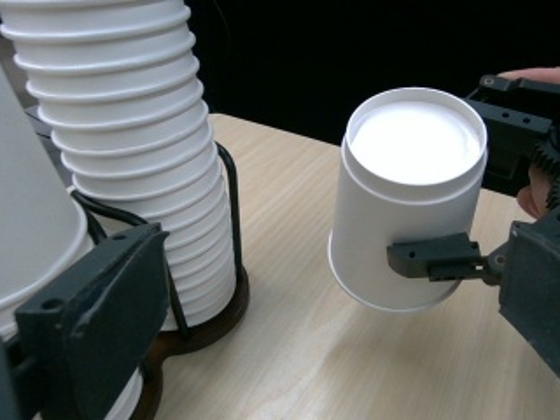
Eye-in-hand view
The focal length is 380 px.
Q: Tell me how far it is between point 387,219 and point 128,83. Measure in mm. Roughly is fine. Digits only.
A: 137
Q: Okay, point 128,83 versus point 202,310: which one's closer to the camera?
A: point 128,83
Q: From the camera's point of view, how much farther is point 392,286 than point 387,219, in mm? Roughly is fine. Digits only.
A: 35
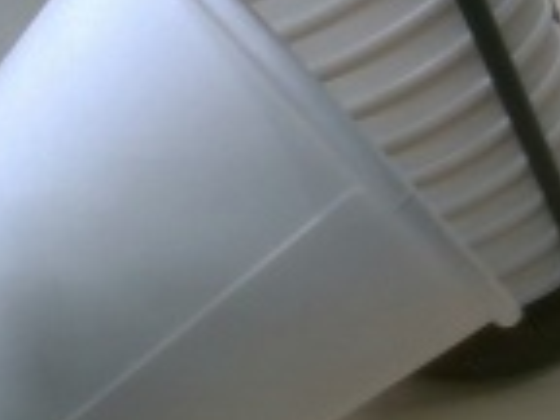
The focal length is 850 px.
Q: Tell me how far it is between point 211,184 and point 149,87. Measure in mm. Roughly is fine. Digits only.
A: 14
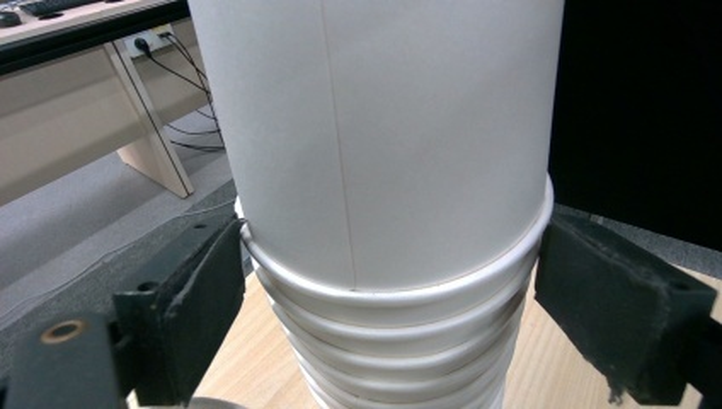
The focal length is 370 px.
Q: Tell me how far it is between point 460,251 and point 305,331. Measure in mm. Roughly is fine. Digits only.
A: 42
